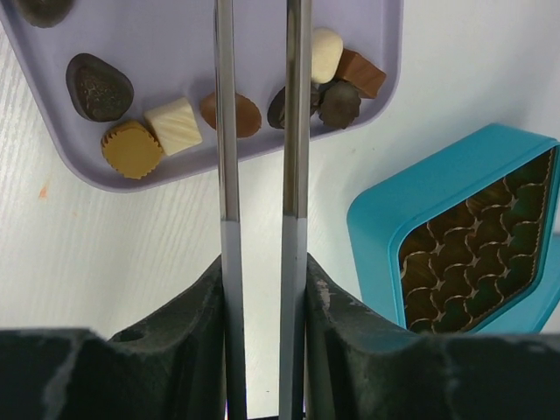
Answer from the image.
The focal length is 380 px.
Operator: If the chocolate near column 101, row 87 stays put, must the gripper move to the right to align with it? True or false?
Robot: false
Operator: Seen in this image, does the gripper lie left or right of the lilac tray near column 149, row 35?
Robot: right
